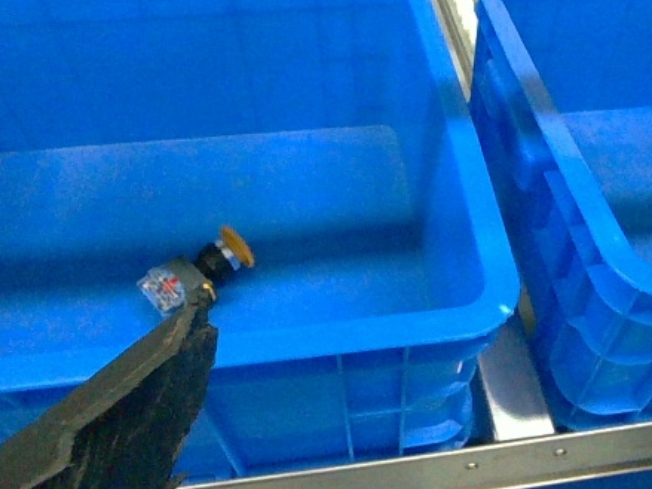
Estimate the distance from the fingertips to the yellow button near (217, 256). 364 millimeters in a straight line.
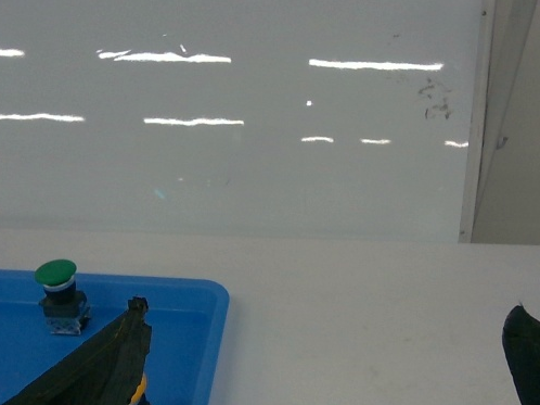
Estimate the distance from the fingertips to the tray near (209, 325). 359 millimeters in a straight line.
